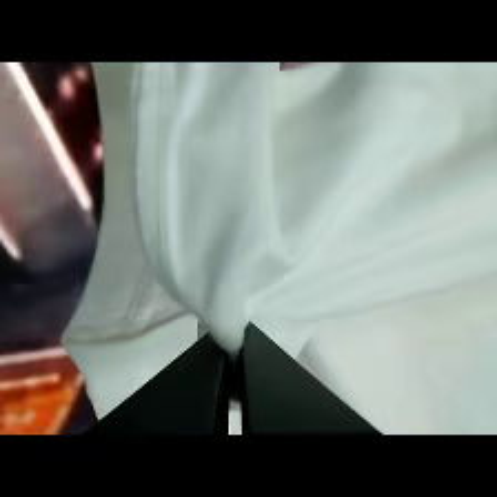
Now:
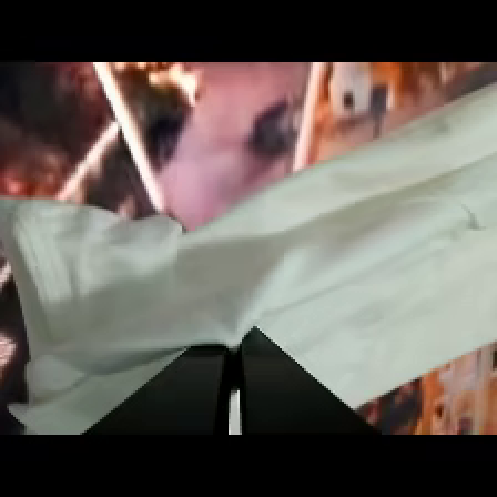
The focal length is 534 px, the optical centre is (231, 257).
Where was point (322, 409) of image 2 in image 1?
on the gripper
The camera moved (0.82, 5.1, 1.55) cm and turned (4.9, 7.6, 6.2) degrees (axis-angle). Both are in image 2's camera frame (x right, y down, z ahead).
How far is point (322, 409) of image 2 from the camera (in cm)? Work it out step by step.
Same point in image 1: it moves with the camera, so can't triangulate
Estimated depth ≈ 12.3 cm
